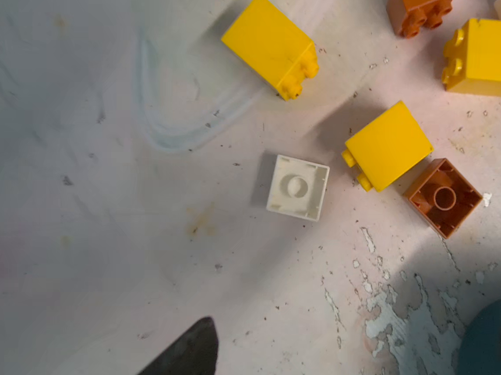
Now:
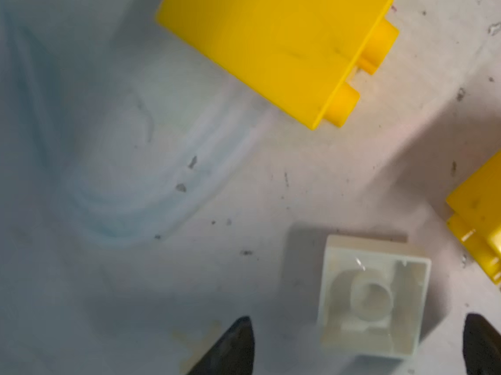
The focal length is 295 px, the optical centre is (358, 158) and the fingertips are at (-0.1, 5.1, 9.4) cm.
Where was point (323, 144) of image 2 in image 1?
[284, 111]
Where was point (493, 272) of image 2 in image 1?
[351, 164]
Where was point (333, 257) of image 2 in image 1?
[282, 169]
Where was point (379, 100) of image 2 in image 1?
[315, 93]
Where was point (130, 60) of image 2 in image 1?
[195, 59]
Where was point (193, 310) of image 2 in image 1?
[201, 194]
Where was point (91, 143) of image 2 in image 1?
[166, 97]
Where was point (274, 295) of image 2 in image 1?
[248, 191]
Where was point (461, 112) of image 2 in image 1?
[355, 103]
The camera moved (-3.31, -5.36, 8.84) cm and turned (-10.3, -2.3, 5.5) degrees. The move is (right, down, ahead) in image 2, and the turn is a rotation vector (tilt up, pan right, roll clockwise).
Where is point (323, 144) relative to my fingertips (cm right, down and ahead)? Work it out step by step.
Same point in image 1: (284, 111)
Lens distortion: small
With the camera's turn undone = (284, 111) rotated by (10.3, 2.3, -5.5) degrees = (287, 62)
Parallax in y = 62 - 144 = -82 px
Pixels from centre = 62 - 158 = -96 px
Depth = (focal length · move down - pixels from centre · move ahead) / parallax = (295 · (-5.36) - (-96) · 8.84) / (-82) = (-1581.2 - (-848.64)) / (-82) = -732.56 / (-82) = 8.9 cm
Right of the camera = (x - centre x) · depth / focal length = (323 - 358) · 8.9 / 295 = -1.1 cm
Down from the camera = (y - centre y) · depth / focal length = (144 - 158) · 8.9 / 295 = -0.4 cm
Offset = (right, down, depth) - fingertips = (-1.1, -0.4, 8.9) - (-0.1, 5.1, 9.4) = (-1.0, -5.5, -0.5) cm
Between the fingers? no
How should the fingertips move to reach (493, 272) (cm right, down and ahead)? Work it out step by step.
Same point in image 1: (351, 164)
Lens distortion: small
With the camera's turn undone = (351, 164) rotated by (10.3, 2.3, -5.5) degrees = (361, 111)
Parallax in y = 111 - 272 = -161 px
Pixels from centre = 111 - 158 = -47 px
Depth = (focal length · move down - pixels from centre · move ahead) / parallax = (295 · (-5.36) - (-47) · 8.84) / (-161) = (-1581.2 - (-415.48)) / (-161) = -1165.72 / (-161) = 7.2 cm
Right of the camera ≈ 3.3 cm
Down from the camera ≈ 2.6 cm
Offset = (right, down, depth) - fingertips = (3.3, 2.6, 7.2) - (-0.1, 5.1, 9.4) = (3.4, -2.5, -2.2) cm
Between the fingers? no
